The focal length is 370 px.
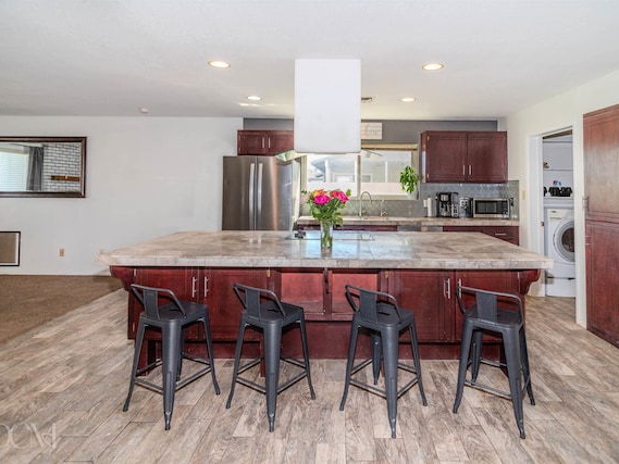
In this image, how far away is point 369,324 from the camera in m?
1.93

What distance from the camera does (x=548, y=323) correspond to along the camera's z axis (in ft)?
11.6

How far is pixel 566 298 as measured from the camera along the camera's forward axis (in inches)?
173

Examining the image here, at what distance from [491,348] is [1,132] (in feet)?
22.1

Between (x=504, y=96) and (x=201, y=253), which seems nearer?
(x=201, y=253)

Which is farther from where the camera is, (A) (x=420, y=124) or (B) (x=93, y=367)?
(A) (x=420, y=124)

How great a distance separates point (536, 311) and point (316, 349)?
2.70 metres

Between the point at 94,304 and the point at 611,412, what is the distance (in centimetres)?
458

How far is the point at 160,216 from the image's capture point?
215 inches

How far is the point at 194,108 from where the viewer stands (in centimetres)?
474

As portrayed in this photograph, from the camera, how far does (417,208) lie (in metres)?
5.42

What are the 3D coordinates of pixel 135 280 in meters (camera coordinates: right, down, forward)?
(-1.11, 0.31, 2.39)

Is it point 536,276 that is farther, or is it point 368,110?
point 368,110

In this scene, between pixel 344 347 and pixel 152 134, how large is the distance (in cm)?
434

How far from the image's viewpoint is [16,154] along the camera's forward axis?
17.9 ft

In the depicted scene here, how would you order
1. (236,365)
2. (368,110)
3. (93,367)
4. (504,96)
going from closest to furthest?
(236,365) < (93,367) < (504,96) < (368,110)

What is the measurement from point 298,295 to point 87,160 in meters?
4.51

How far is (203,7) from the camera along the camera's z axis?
223cm

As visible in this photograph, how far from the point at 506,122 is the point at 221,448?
204 inches

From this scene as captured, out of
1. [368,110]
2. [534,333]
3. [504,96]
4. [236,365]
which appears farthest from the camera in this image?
[368,110]

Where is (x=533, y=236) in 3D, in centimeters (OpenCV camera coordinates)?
(271, 5, 442)

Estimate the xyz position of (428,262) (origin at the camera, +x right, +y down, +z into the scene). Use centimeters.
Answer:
(68, 17, 211)

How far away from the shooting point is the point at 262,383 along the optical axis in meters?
2.38
